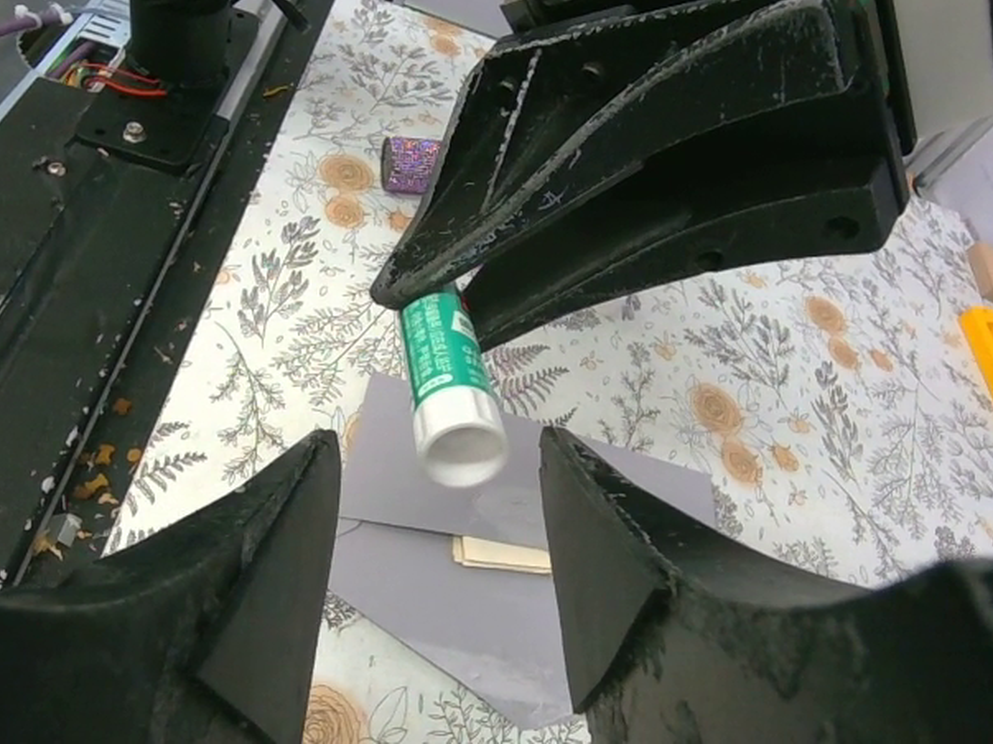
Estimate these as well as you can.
**Question:** Could you estimate how far the envelope at [476, 619] is from the fingertips of the gripper?
A: 226 millimetres
B: 723 millimetres
C: 404 millimetres
**Answer:** A: 226 millimetres

**Question:** How far do I shift left or right to line up with the glue stick? Use millimeters.
**Answer:** right: 5 millimetres

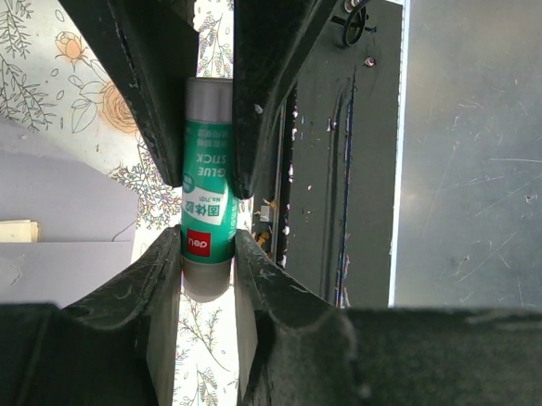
**Question:** Could you estimate how far the glue stick is from the fingertips of the gripper?
A: 13 millimetres
B: 25 millimetres
**Answer:** B: 25 millimetres

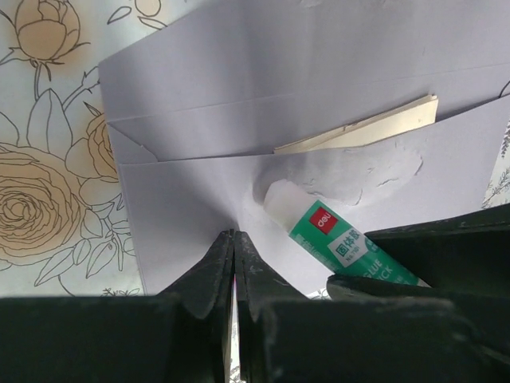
**Question:** Could you estimate how far the glue stick is from the fingertips of the gripper?
A: 78 millimetres
B: 43 millimetres
C: 24 millimetres
D: 13 millimetres
**Answer:** B: 43 millimetres

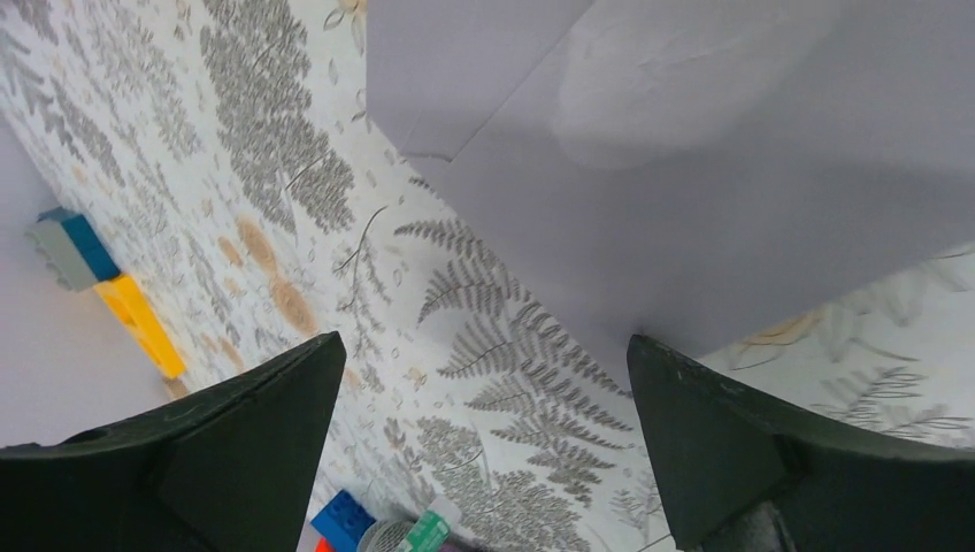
**Question:** Could you estimate how far the envelope at [701, 163] is from the fingertips of the gripper?
A: 77 millimetres
B: 15 millimetres
C: 26 millimetres
D: 45 millimetres
**Answer:** A: 77 millimetres

